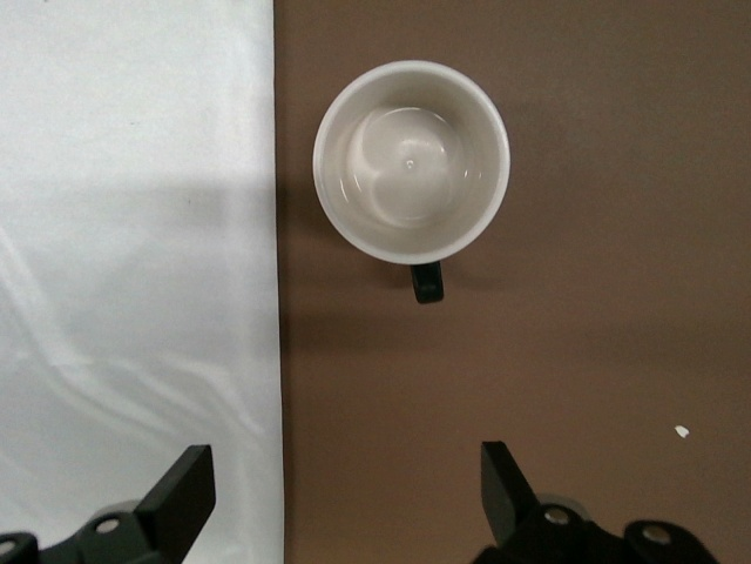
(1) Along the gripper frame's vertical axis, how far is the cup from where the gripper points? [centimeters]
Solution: up: 12.9 cm
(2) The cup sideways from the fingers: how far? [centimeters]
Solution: right: 3.4 cm
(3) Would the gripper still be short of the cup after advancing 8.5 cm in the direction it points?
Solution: yes
